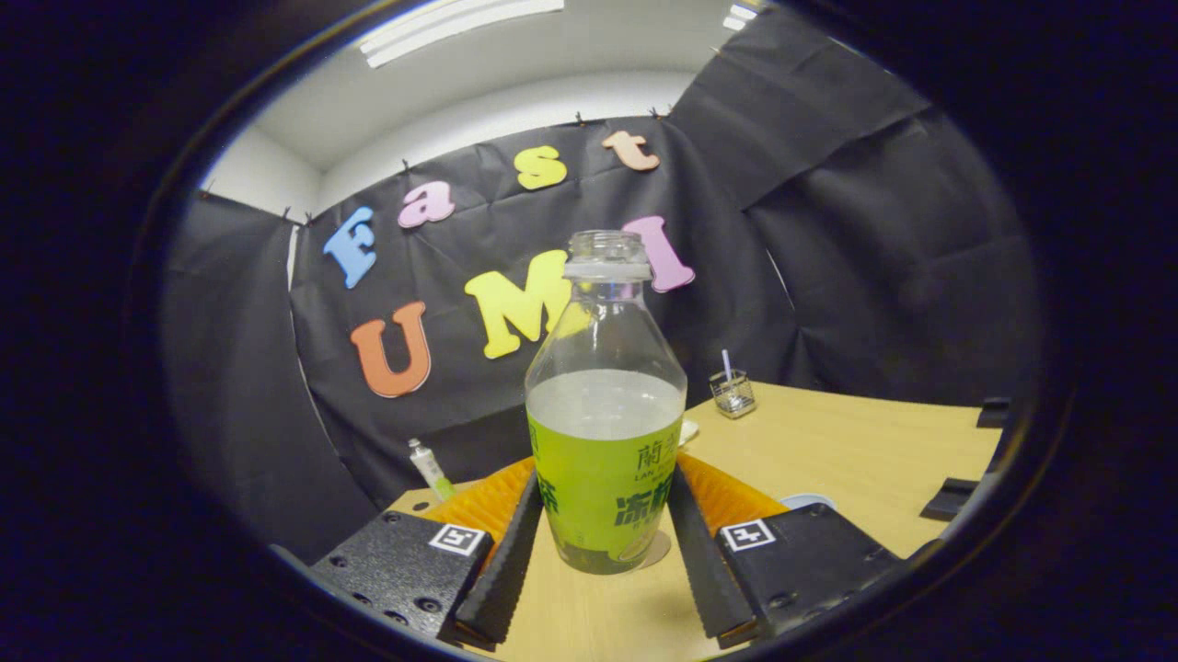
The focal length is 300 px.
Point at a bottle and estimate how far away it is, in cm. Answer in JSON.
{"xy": [607, 380], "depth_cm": 9.6}
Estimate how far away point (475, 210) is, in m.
0.832
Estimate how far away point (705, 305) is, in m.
0.867
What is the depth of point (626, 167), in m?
0.901
